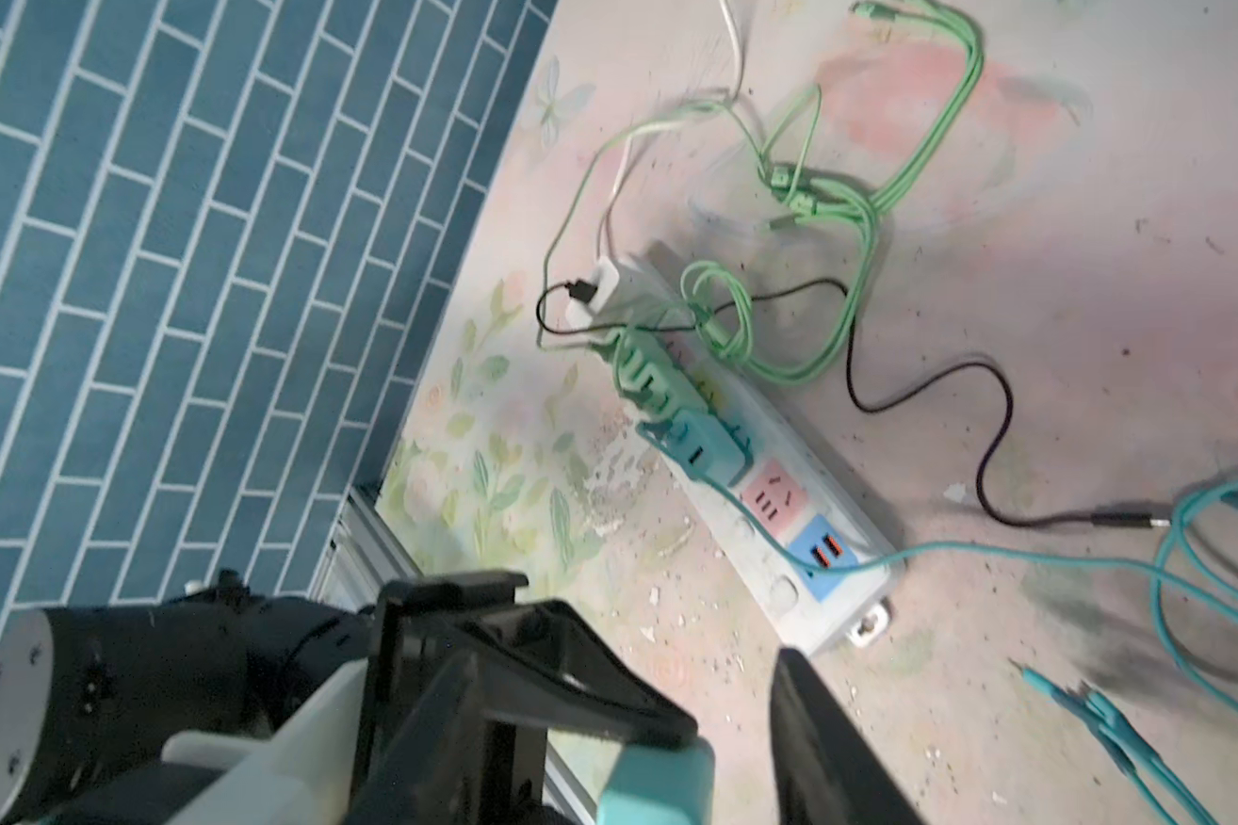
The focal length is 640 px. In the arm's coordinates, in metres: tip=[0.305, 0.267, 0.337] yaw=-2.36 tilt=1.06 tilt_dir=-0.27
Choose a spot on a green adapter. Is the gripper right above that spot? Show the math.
Green adapter: pixel (640, 361)
Spot straight below the gripper: (1034, 623)
Error right in the picture ≈ -0.185 m
Error up in the picture ≈ 0.151 m
Picture right, in the arm's axes = (cos(yaw), sin(yaw)) = (cos(-2.36), sin(-2.36)) = (-0.710, -0.704)
Picture up, in the arm's axes = (-sin(yaw), cos(yaw)) = (0.704, -0.710)
Move = error right * picture right + error up * picture up = -0.185 * (-0.710, -0.704) + 0.151 * (0.704, -0.710) = (0.238, 0.023) m
New position = tip + move = (0.305, 0.267) + (0.238, 0.023) = (0.543, 0.290) m
Length of the move = sqrt(0.238^2 + 0.023^2) = 0.239 m
Lined up (within 0.02 m)? 0.239 >= 0.02, so no
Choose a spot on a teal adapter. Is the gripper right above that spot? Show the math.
Teal adapter: pixel (704, 447)
Spot straight below the gripper: (1034, 623)
Error right in the picture ≈ -0.141 m
Error up in the picture ≈ 0.091 m
Picture right, in the arm's axes = (cos(yaw), sin(yaw)) = (cos(-2.36), sin(-2.36)) = (-0.710, -0.704)
Picture up, in the arm's axes = (-sin(yaw), cos(yaw)) = (0.704, -0.710)
Move = error right * picture right + error up * picture up = -0.141 * (-0.710, -0.704) + 0.091 * (0.704, -0.710) = (0.164, 0.035) m
New position = tip + move = (0.305, 0.267) + (0.164, 0.035) = (0.469, 0.302) m
Length of the move = sqrt(0.164^2 + 0.035^2) = 0.168 m
Lined up (within 0.02 m)? 0.168 >= 0.02, so no
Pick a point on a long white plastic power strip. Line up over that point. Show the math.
Long white plastic power strip: pixel (776, 589)
Spot straight below the gripper: (1034, 623)
Error right in the picture ≈ -0.125 m
Error up in the picture ≈ 0.016 m
Picture right, in the arm's axes = (cos(yaw), sin(yaw)) = (cos(-2.36), sin(-2.36)) = (-0.710, -0.704)
Picture up, in the arm's axes = (-sin(yaw), cos(yaw)) = (0.704, -0.710)
Move = error right * picture right + error up * picture up = -0.125 * (-0.710, -0.704) + 0.016 * (0.704, -0.710) = (0.100, 0.077) m
New position = tip + move = (0.305, 0.267) + (0.100, 0.077) = (0.405, 0.344) m
Length of the move = sqrt(0.100^2 + 0.077^2) = 0.126 m
Lined up already (within 0.02 m)? 0.126 >= 0.02, so no
